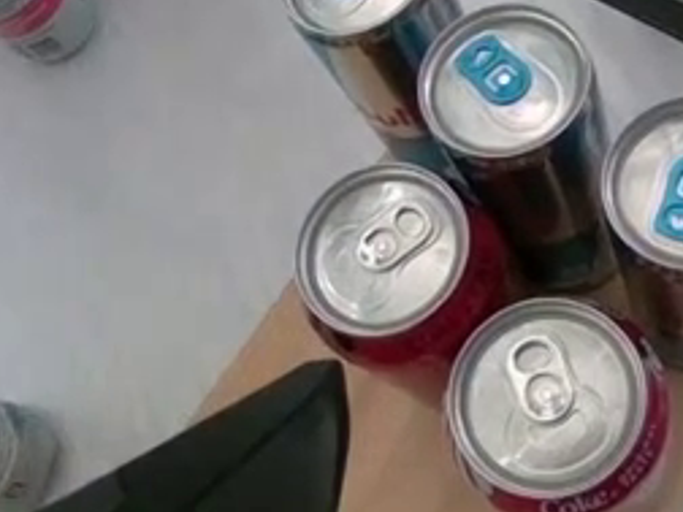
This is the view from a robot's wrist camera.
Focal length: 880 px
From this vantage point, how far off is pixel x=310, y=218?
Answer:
approximately 10.9 inches
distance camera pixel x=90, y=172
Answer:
approximately 21.2 inches
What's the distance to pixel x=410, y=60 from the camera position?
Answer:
approximately 11.2 inches
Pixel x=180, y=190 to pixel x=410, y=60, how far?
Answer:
approximately 10.0 inches
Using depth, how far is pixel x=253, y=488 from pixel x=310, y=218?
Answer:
approximately 7.8 inches
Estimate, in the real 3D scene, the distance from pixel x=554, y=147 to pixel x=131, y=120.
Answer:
approximately 13.7 inches
